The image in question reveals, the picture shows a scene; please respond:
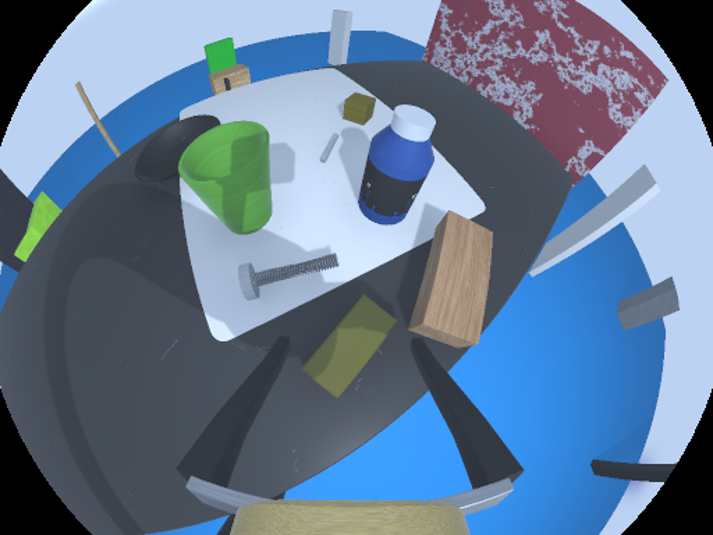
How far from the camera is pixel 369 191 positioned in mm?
191

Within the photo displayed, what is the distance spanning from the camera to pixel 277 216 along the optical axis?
0.692 feet

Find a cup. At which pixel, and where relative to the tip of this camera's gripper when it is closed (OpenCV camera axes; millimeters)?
[238, 188], offset (-75, -104, -11)

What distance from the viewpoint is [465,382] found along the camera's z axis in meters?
0.936

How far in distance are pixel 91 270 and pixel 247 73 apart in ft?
8.047

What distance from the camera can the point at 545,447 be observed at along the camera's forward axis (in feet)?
2.589

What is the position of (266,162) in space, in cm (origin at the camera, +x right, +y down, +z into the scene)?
(-6.4, -7.5, 14.7)

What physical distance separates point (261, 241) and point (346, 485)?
42.57 inches

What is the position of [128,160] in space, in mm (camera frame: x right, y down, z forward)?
(-372, -174, 223)

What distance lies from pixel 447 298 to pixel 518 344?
4.176 ft

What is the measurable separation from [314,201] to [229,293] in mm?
118

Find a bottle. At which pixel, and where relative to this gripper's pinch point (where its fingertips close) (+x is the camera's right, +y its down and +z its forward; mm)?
(397, 166), offset (33, -122, 5)

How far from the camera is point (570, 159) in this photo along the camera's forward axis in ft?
1.131

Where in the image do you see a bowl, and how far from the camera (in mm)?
(170,148), 227 mm

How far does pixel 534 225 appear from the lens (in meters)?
0.261

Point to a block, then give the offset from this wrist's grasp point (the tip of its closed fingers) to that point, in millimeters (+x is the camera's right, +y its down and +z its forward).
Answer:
(350, 346), offset (0, 3, 6)

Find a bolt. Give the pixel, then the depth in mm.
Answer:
(280, 273), 171 mm

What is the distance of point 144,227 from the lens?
0.187 meters

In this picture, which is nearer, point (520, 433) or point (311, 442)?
point (311, 442)

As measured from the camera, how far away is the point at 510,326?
107.2 centimetres

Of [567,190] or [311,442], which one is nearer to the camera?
[311,442]
